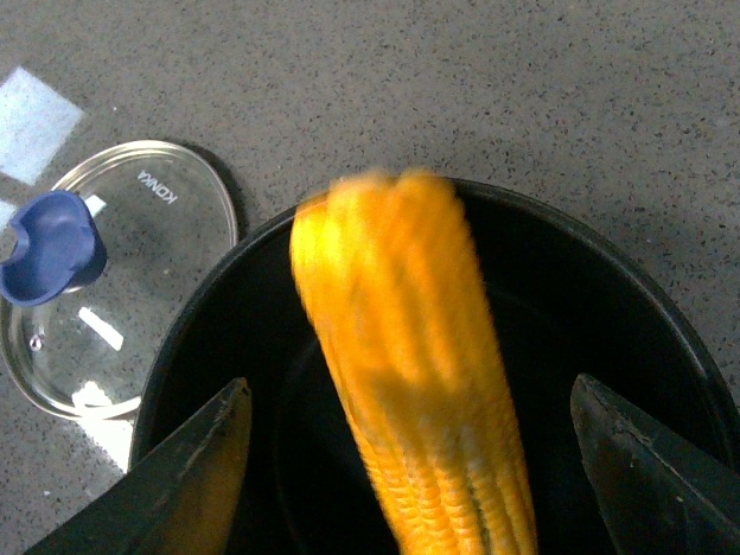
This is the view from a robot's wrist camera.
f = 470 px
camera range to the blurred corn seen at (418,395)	12.4 cm
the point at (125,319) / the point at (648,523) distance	26.8 cm
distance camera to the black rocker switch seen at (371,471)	not found
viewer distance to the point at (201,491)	7.6 cm
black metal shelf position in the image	no black metal shelf in view
